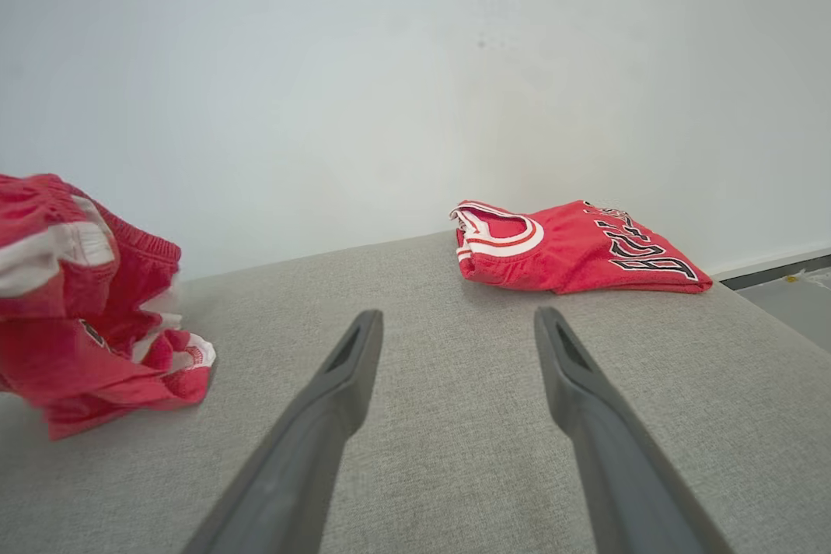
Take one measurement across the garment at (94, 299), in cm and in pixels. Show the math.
Physical span ≈ 13.6 cm
Endpoints: (94, 201), (94, 426)
Span in the image = 426 − 201 = 225 px
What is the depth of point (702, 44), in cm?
59.7
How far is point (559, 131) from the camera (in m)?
0.608
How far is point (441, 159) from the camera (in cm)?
58.5
